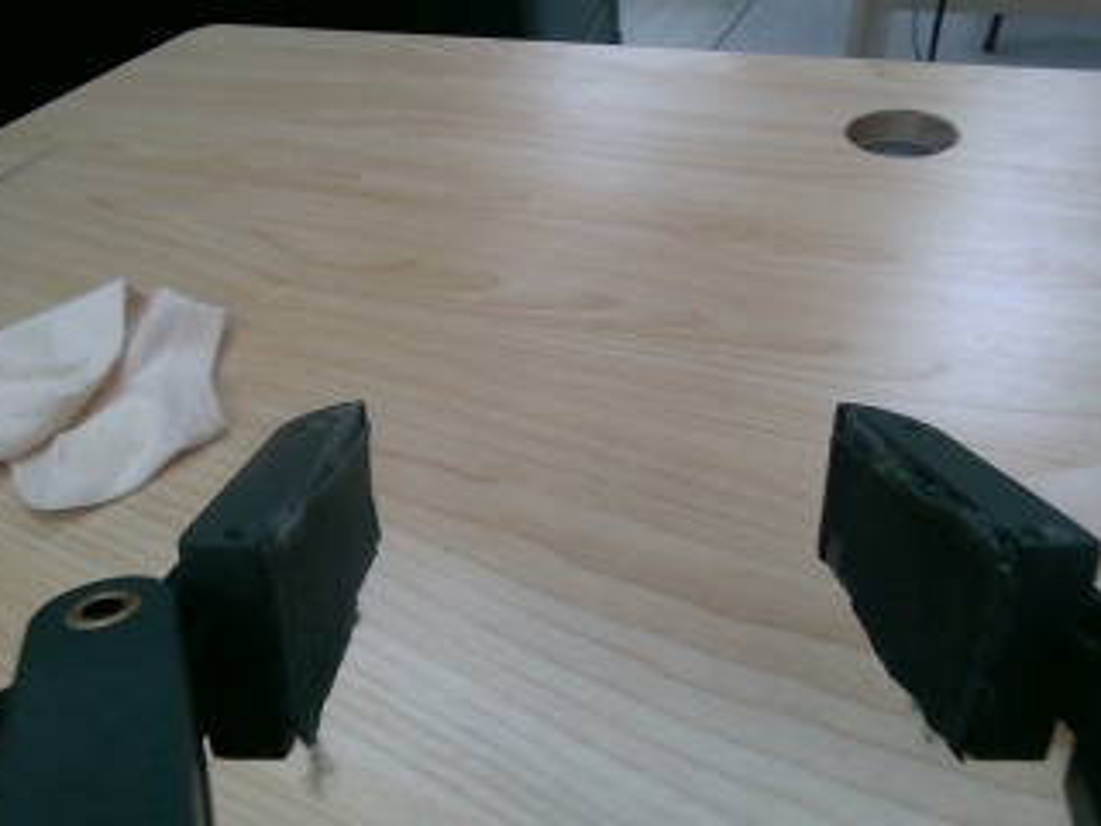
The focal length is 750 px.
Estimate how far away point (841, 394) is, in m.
0.242
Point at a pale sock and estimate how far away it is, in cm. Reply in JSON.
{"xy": [156, 418], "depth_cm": 27.1}
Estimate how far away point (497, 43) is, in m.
0.500
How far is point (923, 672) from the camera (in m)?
0.076
